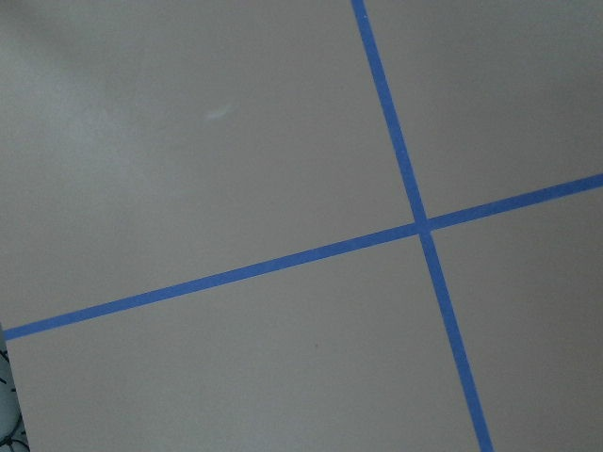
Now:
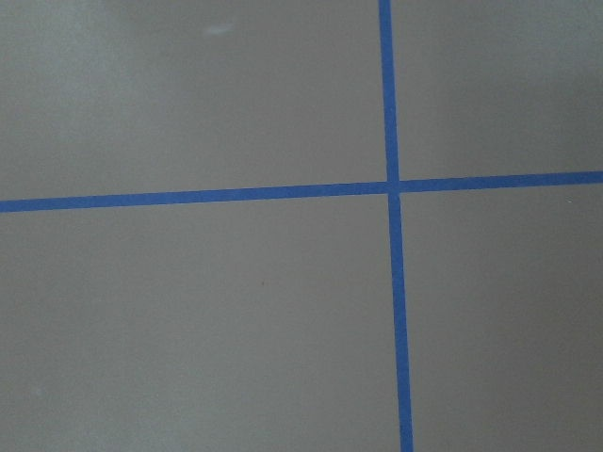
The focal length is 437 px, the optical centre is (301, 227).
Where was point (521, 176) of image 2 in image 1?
[551, 188]
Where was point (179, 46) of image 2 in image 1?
[186, 137]
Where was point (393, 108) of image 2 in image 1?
[404, 149]
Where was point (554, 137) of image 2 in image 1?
[576, 141]
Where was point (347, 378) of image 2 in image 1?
[418, 423]
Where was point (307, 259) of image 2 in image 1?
[353, 314]
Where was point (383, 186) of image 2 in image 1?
[413, 228]
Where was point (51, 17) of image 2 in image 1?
[64, 137]
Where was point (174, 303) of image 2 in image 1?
[237, 381]
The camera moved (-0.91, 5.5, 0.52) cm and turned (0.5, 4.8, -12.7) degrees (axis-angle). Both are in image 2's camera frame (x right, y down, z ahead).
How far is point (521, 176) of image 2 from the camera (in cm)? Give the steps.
Match in image 1: (551, 188)
Lens distortion: small
With the camera's turn undone = (551, 188) rotated by (-0.5, -4.8, 12.7) degrees = (507, 243)
Shift in y = 243 - 176 = 67 px
Pixels from centre = 243 - 227 = 16 px
Depth = (focal length × move down - pixels from centre × move ahead) / shift = (437 × 5.5 - 16 × 0.52) / 67 = (2403.5 - 8.32) / 67 = 2395.18 / 67 = 35.7 cm
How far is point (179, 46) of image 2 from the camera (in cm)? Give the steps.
Match in image 1: (186, 137)
Lens distortion: small
With the camera's turn undone = (186, 137) rotated by (-0.5, -4.8, 12.7) degrees = (169, 111)
Shift in y = 111 - 46 = 65 px
Pixels from centre = 111 - 227 = -116 px
Depth = (focal length × move down - pixels from centre × move ahead) / shift = (437 × 5.5 - (-116) × 0.52) / 65 = (2403.5 - (-60.32)) / 65 = 2463.82 / 65 = 37.9 cm
